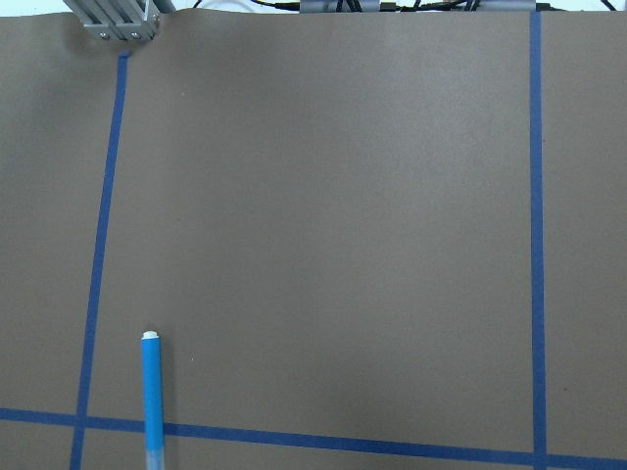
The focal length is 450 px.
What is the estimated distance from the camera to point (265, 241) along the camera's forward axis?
41.5 cm

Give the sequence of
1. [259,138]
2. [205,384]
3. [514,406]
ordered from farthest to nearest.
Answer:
[259,138], [205,384], [514,406]

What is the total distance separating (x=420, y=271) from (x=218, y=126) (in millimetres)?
234

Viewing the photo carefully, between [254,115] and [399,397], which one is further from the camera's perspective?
[254,115]

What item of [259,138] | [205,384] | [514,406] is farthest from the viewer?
[259,138]

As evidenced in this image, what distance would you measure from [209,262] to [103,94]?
0.207 m

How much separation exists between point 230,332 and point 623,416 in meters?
0.332

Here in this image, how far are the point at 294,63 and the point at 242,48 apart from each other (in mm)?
55

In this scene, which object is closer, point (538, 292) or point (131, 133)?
point (538, 292)

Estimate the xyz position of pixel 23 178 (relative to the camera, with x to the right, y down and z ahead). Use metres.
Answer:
(-0.290, -0.055, 0.449)

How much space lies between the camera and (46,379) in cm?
41.3

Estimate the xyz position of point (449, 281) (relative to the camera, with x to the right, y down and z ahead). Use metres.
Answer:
(0.118, 0.042, 0.393)

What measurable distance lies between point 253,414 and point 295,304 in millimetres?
101

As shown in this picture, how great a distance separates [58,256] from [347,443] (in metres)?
0.318

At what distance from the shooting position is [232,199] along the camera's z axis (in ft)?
1.392

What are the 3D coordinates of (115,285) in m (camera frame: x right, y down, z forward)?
(-0.186, 0.049, 0.422)

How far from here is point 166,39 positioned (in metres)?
0.457

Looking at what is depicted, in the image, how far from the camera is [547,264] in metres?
0.387

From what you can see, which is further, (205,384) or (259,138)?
(259,138)

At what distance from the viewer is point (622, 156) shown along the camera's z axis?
39.5cm

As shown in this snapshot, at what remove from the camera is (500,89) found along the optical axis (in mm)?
415

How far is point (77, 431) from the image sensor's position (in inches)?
15.85

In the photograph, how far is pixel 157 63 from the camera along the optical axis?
454 mm
